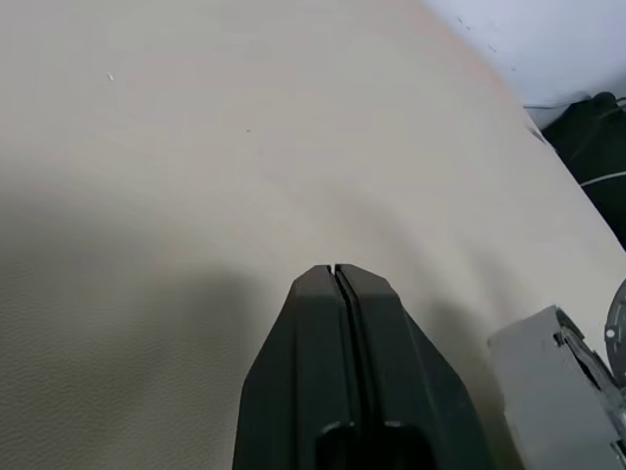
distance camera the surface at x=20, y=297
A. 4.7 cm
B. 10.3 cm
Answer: B.
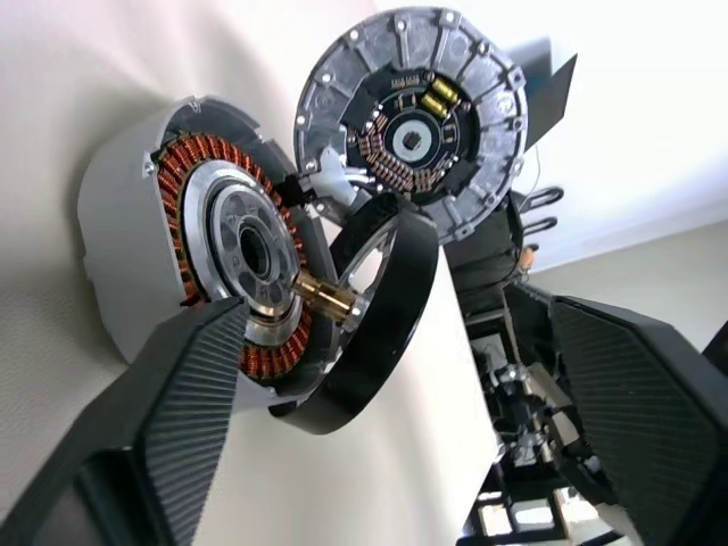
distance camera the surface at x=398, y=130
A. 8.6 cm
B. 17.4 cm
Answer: B.
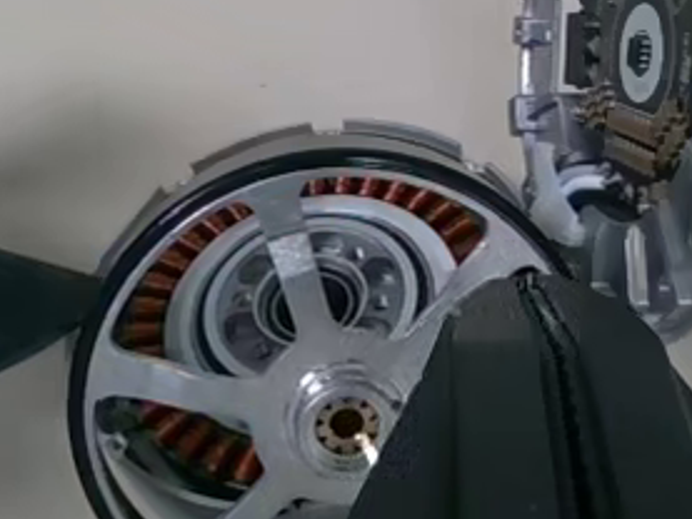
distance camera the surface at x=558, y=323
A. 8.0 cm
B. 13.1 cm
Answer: A.
